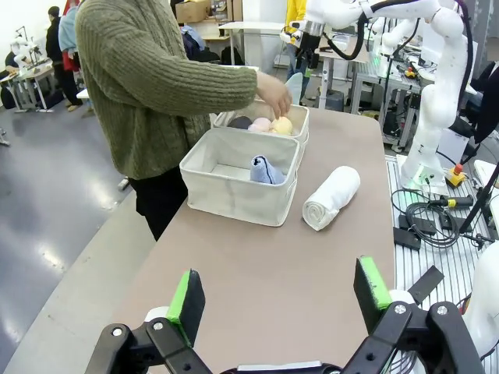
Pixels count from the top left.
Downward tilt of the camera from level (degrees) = 41
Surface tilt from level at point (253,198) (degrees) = 89
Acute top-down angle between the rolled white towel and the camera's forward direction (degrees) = 45
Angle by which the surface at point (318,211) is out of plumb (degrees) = 0
